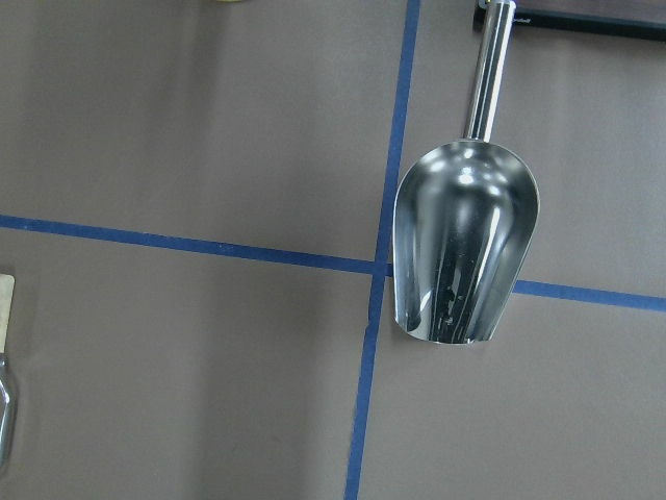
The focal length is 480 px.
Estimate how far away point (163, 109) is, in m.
0.389
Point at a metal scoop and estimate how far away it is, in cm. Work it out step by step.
Pixel: (465, 213)
Edges: (422, 156), (537, 191)
Span in the image = √((537 - 422)² + (191 - 156)²) = 120 px
Real span ≈ 8.0 cm
Depth = focal length × real span / span in the image = 480 × 8.0 / 120 = 32.0 cm
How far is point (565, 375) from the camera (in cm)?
35.7
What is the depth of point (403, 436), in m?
0.361
